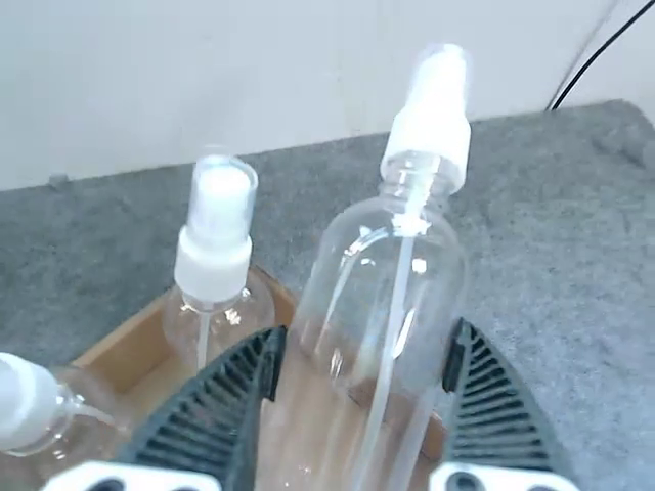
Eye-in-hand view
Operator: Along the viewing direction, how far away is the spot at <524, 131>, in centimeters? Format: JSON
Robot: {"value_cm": 38.3}
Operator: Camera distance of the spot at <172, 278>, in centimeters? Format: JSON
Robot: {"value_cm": 27.8}
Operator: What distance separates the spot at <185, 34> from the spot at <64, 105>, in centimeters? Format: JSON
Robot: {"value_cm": 8.4}
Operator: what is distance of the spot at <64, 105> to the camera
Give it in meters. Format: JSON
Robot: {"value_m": 0.272}
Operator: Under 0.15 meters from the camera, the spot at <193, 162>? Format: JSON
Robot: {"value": false}
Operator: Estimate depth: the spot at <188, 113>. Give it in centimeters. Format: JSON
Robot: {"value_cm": 30.1}
